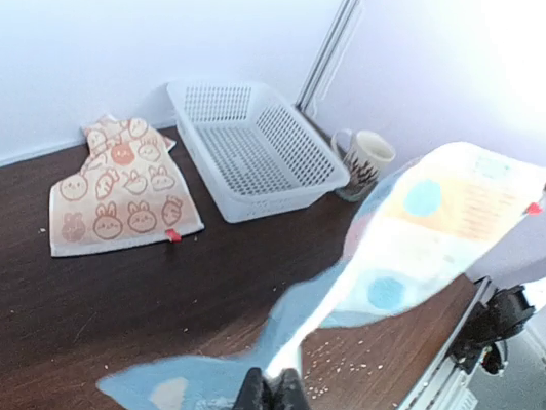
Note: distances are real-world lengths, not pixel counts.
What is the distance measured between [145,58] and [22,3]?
266 millimetres

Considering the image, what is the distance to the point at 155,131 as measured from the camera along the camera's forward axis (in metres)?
0.648

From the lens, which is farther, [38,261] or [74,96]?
[74,96]

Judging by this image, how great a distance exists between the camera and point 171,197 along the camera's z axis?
23.14 inches

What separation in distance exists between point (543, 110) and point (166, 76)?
800mm

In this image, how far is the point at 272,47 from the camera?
0.787 meters

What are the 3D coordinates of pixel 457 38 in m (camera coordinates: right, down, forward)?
(0.423, -0.379, 0.651)

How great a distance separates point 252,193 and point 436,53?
1.784ft

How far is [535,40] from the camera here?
51.9cm

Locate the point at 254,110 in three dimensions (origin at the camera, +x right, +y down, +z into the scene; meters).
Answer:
(-0.045, -0.227, 0.807)

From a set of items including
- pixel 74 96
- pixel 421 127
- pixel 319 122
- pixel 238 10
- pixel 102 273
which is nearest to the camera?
pixel 102 273

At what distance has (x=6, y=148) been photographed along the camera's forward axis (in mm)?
509

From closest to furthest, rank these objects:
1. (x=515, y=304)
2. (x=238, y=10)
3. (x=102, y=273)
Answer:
(x=102, y=273) < (x=515, y=304) < (x=238, y=10)

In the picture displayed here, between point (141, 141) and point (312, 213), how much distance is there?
36.8cm

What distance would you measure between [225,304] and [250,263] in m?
0.091

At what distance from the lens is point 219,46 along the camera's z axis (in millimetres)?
689

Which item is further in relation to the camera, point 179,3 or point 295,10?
point 295,10

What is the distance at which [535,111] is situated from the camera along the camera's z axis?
57.0 centimetres

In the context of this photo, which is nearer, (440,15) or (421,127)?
(440,15)

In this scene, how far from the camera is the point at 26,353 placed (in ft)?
1.083

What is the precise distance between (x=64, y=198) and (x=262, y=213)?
34.2 centimetres

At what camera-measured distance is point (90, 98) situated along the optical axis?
574 mm

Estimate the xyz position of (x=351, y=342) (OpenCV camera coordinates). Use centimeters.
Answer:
(12.7, 22.2, 51.7)
